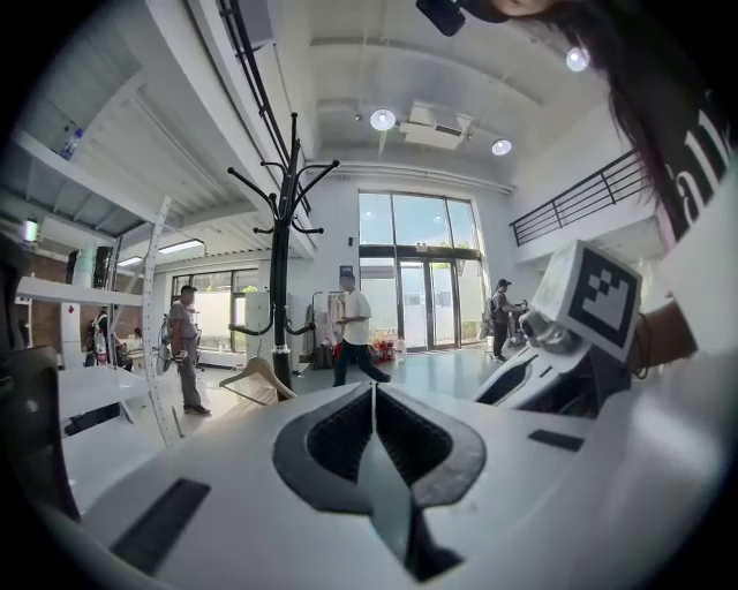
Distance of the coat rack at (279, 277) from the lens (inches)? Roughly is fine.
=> Approx. 18 in.
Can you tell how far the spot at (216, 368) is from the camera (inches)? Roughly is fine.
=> Approx. 129 in.
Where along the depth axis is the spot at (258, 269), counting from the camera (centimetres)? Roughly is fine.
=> Approx. 373 cm.
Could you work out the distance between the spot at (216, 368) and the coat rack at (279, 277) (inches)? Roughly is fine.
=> Approx. 193 in.
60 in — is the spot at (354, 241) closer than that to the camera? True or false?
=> False.
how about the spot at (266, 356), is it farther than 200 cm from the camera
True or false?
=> True.
